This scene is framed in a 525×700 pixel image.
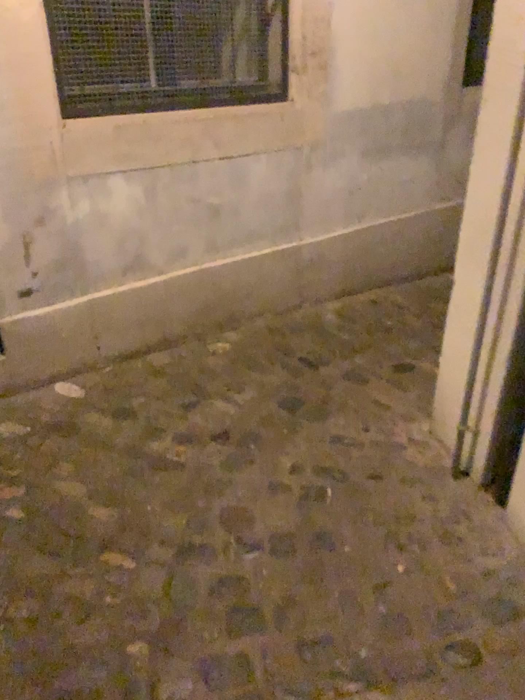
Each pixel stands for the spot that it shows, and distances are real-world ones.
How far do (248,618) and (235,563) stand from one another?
0.55 feet

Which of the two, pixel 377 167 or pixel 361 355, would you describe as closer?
pixel 361 355

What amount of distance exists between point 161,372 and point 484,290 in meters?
1.30

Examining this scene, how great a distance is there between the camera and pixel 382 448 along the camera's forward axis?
1905 mm

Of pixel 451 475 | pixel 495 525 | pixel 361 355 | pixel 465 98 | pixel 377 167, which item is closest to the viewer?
pixel 495 525

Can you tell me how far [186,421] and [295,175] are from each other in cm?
129

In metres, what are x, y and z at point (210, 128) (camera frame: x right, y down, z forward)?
(-0.20, -0.86, 2.30)

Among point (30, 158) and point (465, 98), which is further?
point (465, 98)

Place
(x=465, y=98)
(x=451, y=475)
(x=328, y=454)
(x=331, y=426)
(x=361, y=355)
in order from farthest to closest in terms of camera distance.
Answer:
(x=465, y=98)
(x=361, y=355)
(x=331, y=426)
(x=328, y=454)
(x=451, y=475)

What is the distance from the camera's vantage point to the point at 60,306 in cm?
214

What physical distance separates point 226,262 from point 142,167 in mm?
589

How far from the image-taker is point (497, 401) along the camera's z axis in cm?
159

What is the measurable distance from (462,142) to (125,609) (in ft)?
9.99

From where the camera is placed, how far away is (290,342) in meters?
2.61

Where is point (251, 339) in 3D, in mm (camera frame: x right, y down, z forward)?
(-45, -15, 2611)

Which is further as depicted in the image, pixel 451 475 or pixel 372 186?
pixel 372 186

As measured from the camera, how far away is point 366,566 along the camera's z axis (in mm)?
1483

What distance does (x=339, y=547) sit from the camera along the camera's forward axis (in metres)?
1.54

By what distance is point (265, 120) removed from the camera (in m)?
2.45

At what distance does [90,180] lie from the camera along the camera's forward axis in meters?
2.05

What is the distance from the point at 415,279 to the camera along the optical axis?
3521mm

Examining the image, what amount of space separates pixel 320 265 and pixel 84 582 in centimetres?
195

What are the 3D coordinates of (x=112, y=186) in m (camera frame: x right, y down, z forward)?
(-0.55, -0.57, 2.10)
